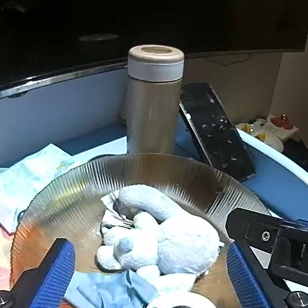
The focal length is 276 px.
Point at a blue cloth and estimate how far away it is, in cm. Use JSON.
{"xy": [106, 297], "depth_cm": 24.5}
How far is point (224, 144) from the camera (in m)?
0.378
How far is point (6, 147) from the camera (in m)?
0.435
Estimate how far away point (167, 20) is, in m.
0.389
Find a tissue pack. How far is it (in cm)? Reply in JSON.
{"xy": [16, 180], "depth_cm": 31.2}
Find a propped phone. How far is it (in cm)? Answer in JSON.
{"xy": [217, 132], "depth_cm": 38.2}
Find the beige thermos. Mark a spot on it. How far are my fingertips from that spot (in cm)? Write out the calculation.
Where the fingertips would meet: at (148, 243), depth ≈ 13.1 cm
Beige thermos: at (154, 100), depth ≈ 33.0 cm
Ahead = object depth − fingertip depth = 33.0 − 13.1 = 19.9 cm
Right of the fingertips ≈ 0.8 cm
Down from the fingertips ≈ -12.1 cm
Distance = √(ahead² + right² + down²) = √(19.9² + 0.8² + (-12.1)²) = 23.3 cm
